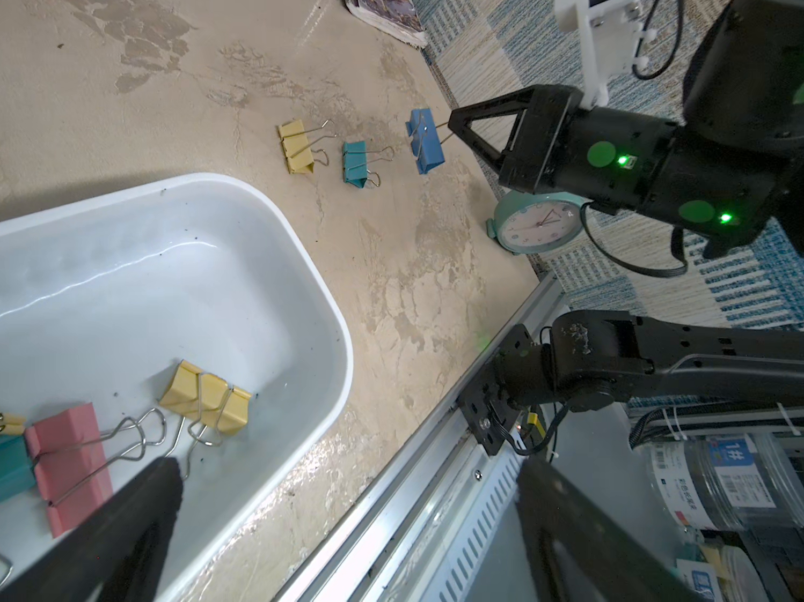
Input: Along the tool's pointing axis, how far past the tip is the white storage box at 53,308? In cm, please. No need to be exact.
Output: 11 centimetres.
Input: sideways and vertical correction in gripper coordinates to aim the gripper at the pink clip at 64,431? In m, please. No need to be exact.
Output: Left 0.14 metres; down 0.06 metres.
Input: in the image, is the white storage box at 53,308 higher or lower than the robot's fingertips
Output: Higher.
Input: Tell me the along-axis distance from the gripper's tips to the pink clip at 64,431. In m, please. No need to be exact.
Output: 0.06 metres.
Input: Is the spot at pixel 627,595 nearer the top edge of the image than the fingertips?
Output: No.
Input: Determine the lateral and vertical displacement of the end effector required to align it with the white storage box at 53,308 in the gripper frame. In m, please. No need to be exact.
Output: Left 0.17 metres; down 0.02 metres.
